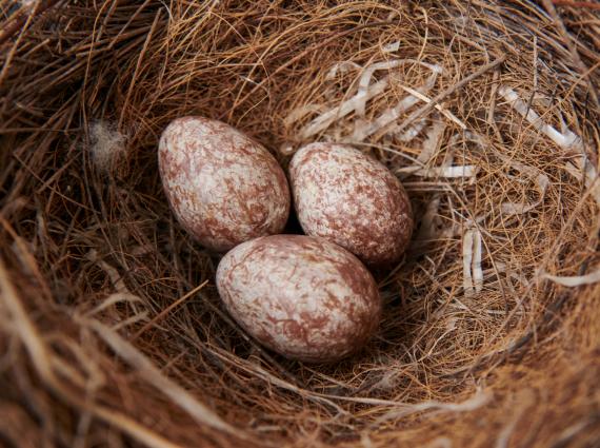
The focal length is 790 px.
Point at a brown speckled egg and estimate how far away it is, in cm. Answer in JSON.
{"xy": [299, 296], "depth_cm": 9.5}
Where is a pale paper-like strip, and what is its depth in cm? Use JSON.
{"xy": [394, 111], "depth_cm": 11.5}
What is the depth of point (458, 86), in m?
0.109
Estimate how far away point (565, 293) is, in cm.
9.3
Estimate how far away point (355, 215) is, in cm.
10.4
